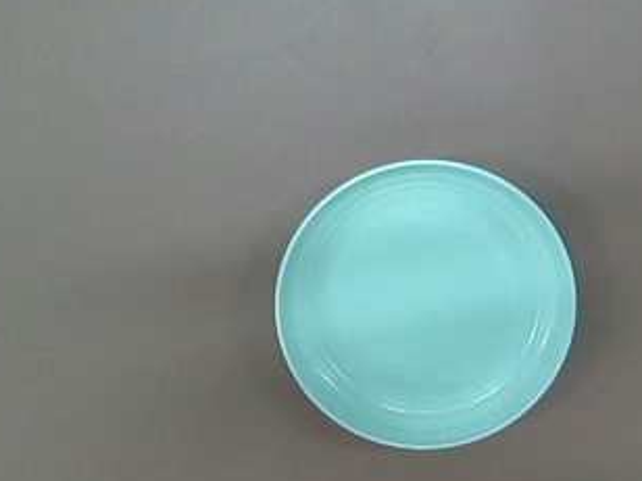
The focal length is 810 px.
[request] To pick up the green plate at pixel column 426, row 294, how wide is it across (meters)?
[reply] approximately 0.20 meters
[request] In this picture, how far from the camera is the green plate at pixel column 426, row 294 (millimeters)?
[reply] approximately 551 millimeters
